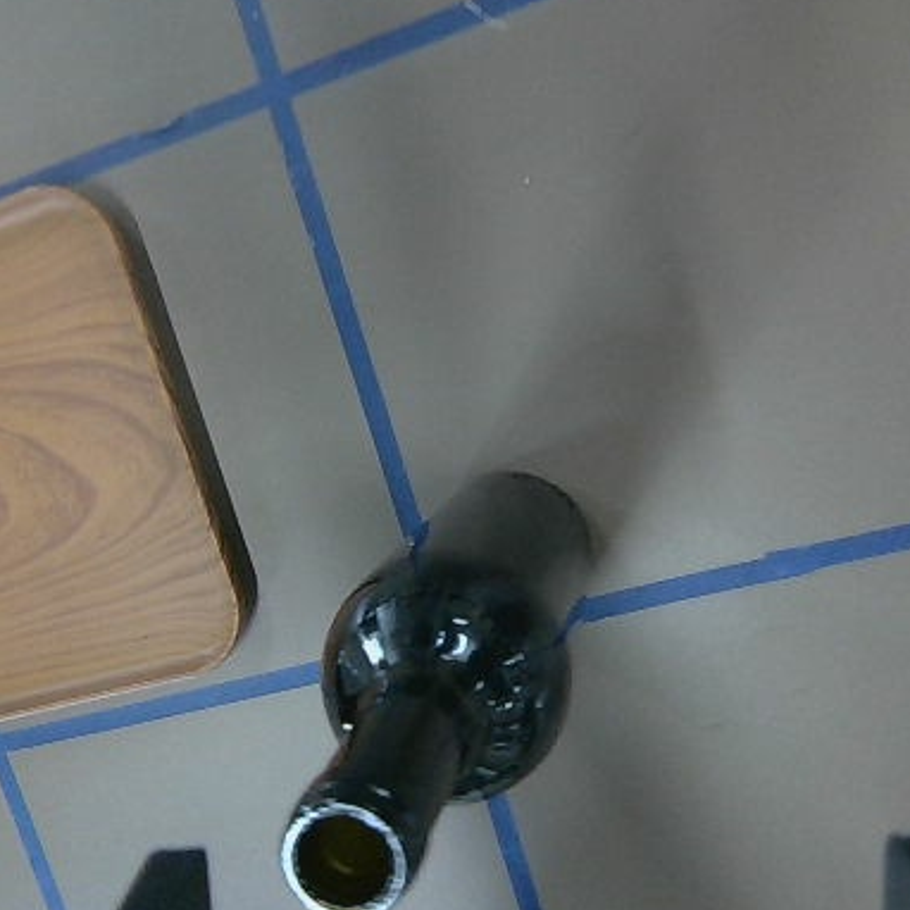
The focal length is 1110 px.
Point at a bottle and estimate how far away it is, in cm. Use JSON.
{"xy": [444, 668], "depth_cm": 29.6}
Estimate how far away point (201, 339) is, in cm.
47.4
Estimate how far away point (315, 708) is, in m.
0.499
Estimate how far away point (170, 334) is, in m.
0.477
